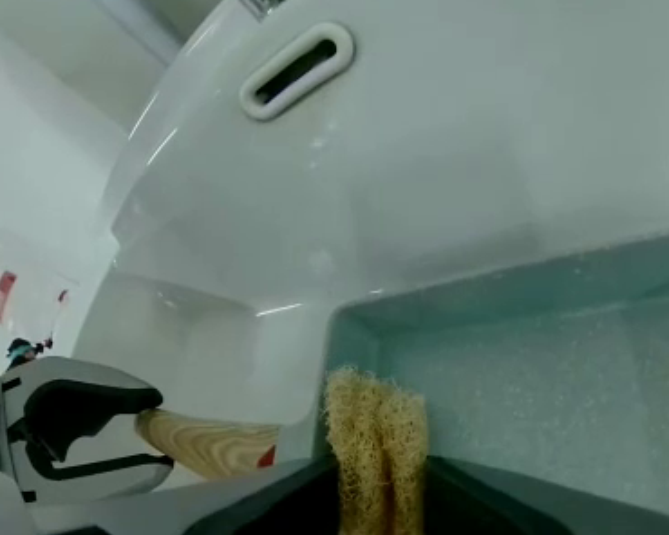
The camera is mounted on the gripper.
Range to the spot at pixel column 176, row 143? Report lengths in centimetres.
I'd estimate 14.0cm.
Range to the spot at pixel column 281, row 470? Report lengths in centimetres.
7.6cm from the camera.
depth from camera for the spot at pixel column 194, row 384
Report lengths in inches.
The camera is 9.7in from the spot at pixel column 194, row 384.
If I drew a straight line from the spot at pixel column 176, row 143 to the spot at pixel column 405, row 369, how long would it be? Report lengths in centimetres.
They're about 16.9cm apart.
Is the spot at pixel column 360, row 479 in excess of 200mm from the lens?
Nope.
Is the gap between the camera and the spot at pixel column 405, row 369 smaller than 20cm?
Yep.
